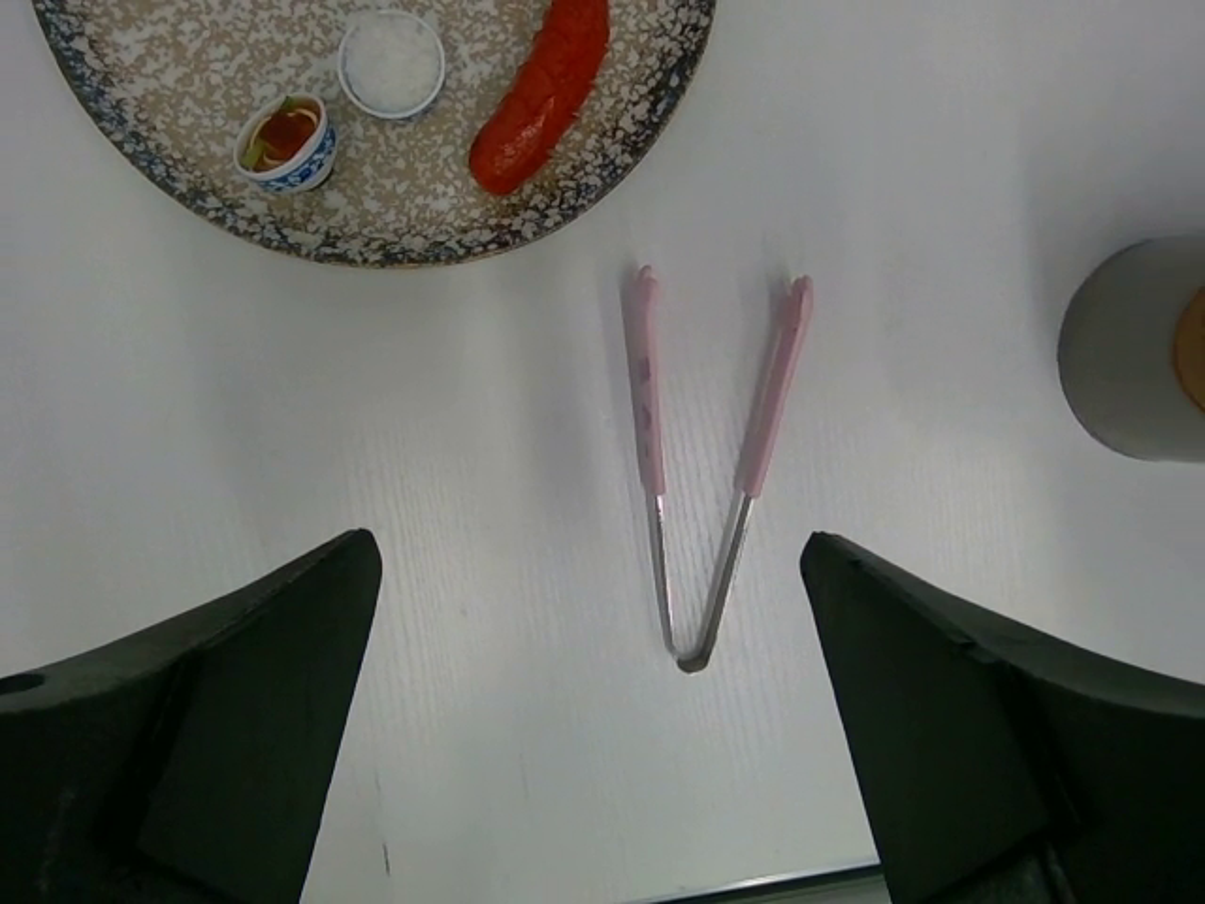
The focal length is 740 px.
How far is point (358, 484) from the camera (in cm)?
32.6
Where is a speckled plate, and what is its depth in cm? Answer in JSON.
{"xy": [170, 74], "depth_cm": 29.9}
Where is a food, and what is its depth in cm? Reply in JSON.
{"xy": [554, 83], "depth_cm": 28.6}
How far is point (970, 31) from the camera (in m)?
0.329
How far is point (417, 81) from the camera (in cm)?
28.5
